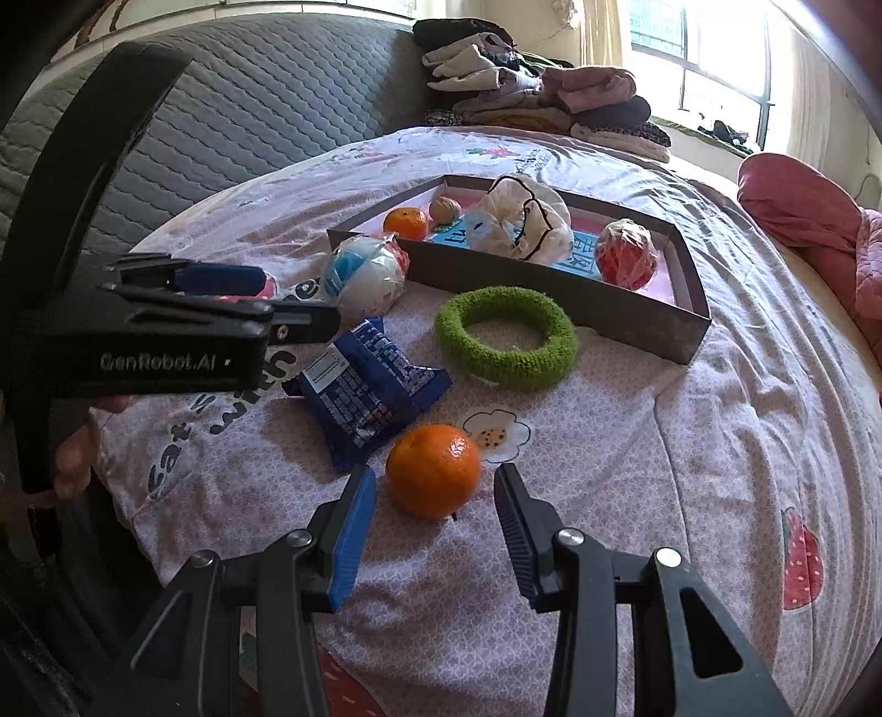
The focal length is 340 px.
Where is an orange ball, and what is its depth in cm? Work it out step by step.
Location: (433, 466)
Edge pixels: (415, 515), (450, 426)
Size in the image = √((450 − 415)² + (515 − 426)²) = 96 px
Real size ≈ 3.7 cm
Distance from the camera = focal length × real size / size in the image = 340 × 3.7 / 96 = 13.1 cm
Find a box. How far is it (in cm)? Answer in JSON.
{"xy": [666, 320], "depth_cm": 17.4}
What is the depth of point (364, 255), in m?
0.179
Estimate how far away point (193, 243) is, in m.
0.353
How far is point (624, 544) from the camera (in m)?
0.114
